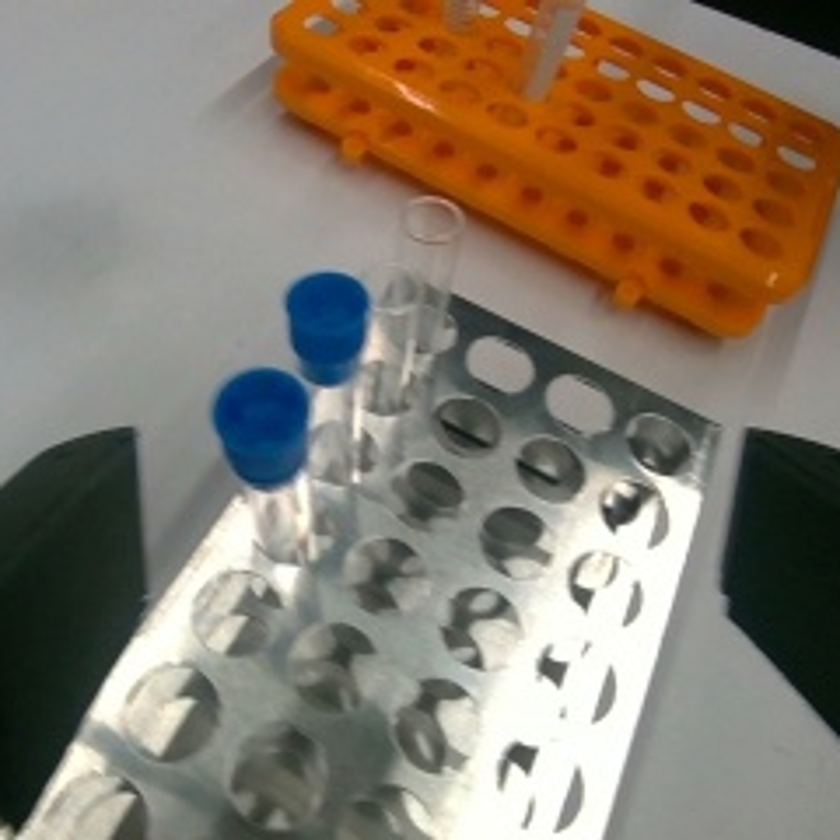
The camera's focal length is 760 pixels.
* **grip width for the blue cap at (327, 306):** 14 millimeters.
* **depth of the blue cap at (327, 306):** 145 millimeters.
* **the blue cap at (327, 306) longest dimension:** 21 millimeters.
